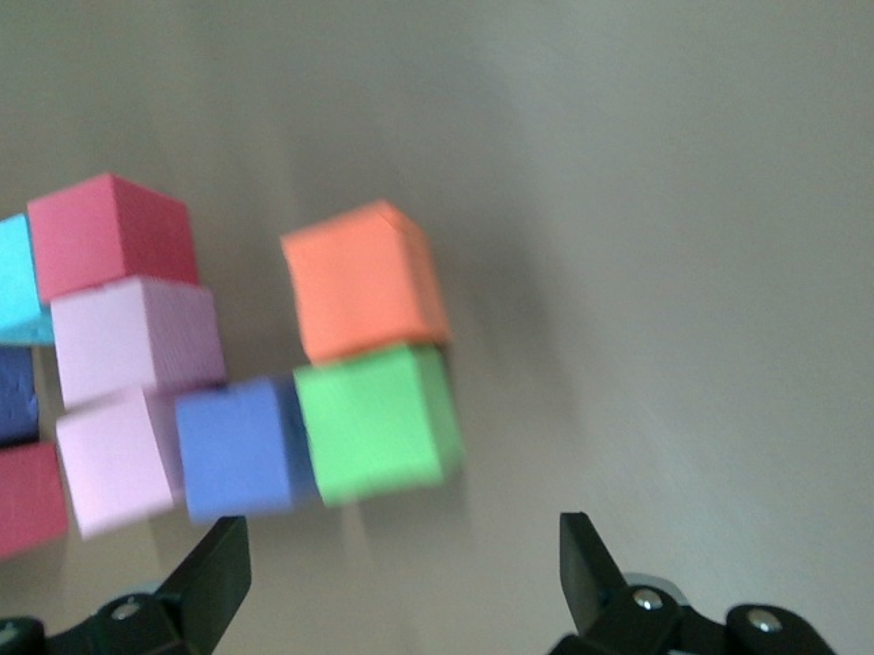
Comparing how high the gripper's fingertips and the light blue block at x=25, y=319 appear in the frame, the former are lower.
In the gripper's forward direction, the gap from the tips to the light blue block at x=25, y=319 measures 140 mm.
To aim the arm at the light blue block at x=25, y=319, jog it 222 mm to the left and 50 mm up.
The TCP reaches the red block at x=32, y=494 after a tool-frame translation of 249 mm to the left, 65 mm down and 167 mm forward.
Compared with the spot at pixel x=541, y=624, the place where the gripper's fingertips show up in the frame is higher.
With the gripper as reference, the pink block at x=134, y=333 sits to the left.
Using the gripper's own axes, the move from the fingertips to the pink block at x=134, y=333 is 147 mm to the left, 45 mm up and 116 mm forward.
